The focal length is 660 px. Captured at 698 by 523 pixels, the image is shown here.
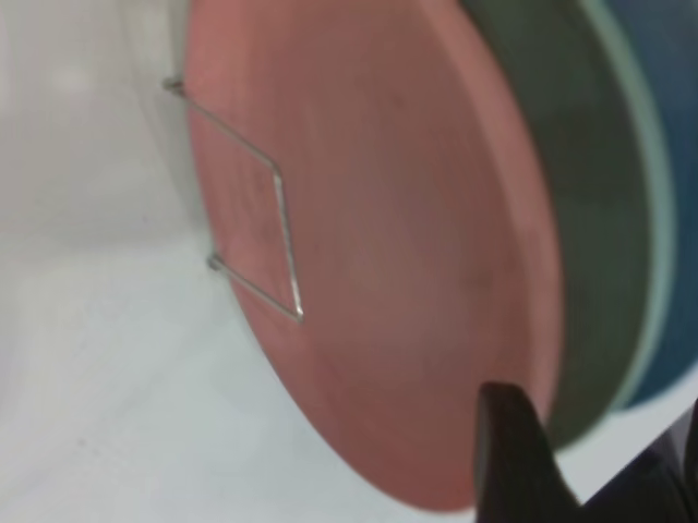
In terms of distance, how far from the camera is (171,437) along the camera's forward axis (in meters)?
0.346

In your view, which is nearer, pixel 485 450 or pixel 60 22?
pixel 485 450

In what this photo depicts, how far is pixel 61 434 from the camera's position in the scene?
317mm

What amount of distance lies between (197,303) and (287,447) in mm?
111

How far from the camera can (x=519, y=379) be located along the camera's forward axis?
177 millimetres

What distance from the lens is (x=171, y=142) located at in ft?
0.971

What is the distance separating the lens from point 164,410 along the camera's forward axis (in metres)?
0.339

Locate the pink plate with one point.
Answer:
(381, 251)

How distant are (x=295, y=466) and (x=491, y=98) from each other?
0.290 meters

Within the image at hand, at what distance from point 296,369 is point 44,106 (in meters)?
0.149

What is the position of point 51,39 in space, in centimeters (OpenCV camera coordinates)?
(-11.3, -8.9, 26.0)

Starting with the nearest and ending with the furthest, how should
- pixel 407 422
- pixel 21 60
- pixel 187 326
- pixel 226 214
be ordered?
pixel 407 422, pixel 21 60, pixel 226 214, pixel 187 326

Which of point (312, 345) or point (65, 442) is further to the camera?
point (65, 442)

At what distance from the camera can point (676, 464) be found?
0.629 meters

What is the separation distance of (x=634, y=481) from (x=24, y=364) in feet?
1.734

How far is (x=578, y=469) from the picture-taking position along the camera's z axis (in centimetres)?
53.9

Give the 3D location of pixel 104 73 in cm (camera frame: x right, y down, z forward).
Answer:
(-9.8, -7.9, 27.4)

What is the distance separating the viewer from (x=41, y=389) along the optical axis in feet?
1.000
